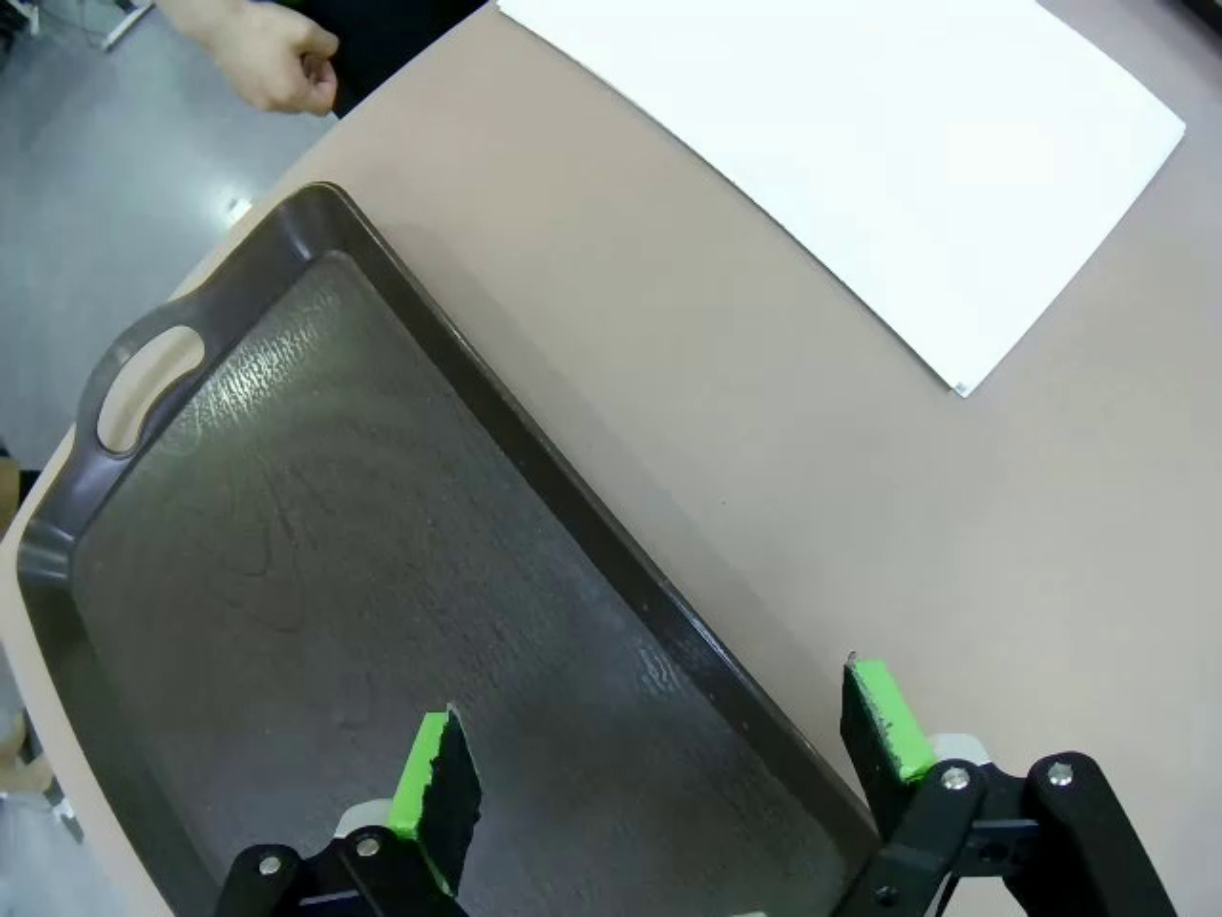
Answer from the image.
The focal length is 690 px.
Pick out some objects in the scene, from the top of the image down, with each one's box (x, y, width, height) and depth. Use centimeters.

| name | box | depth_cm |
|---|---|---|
| white paper sheet | [500, 0, 684, 395] | 24.2 |
| dark brown serving tray | [19, 185, 854, 732] | 25.7 |

